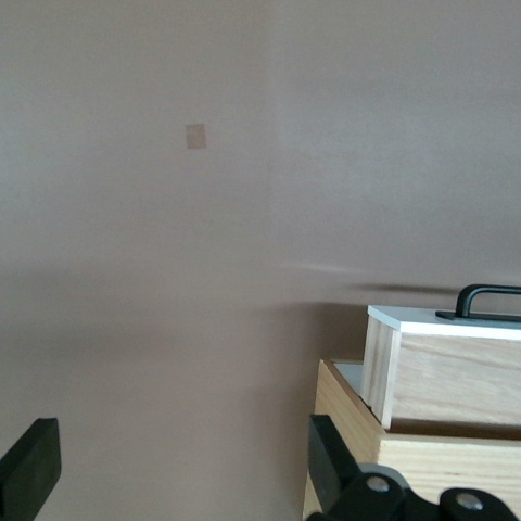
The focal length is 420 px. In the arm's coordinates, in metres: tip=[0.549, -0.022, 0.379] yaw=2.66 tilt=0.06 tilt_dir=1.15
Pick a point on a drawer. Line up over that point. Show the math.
Drawer: at (465, 373)
Where the gripper would land: (204, 269)
Offset right in the picture ≈ 0.255 m
Offset up in the picture ≈ -0.084 m
Picture right, in the arm's axes = (cos(yaw), sin(yaw)) = (cos(2.66), sin(2.66)) = (-0.886, 0.463)
Picture up, in the arm's axes = (-sin(yaw), cos(yaw)) = (-0.463, -0.886)
Move = offset right * picture right + offset up * picture up = 0.255 * (-0.886, 0.463) + (-0.084) * (-0.463, -0.886) = (-0.187, 0.192) m
Goal = tip + move = (0.549, -0.022) + (-0.187, 0.192) = (0.362, 0.170) m
Length of the move = sqrt((-0.187)^2 + 0.192^2) = 0.268 m
Lined up to begin with (within 0.02 m)? 0.268 >= 0.02, so no
